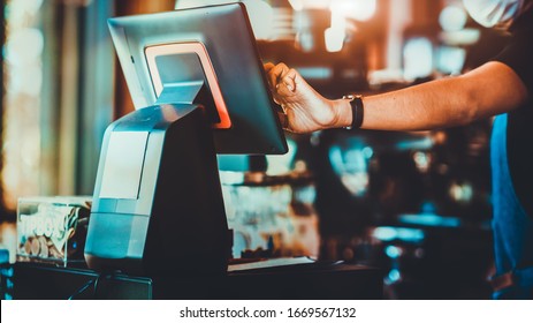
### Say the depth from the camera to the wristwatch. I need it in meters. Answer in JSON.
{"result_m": 1.82}

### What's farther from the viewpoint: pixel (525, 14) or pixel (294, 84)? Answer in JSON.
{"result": "pixel (525, 14)"}

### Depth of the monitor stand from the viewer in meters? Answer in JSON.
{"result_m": 1.59}

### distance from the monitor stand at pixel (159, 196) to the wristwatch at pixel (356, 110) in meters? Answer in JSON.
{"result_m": 0.42}

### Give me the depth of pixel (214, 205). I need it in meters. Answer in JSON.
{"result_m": 1.67}

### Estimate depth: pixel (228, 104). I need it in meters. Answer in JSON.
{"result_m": 1.72}

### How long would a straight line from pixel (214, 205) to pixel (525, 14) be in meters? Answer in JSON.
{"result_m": 0.82}

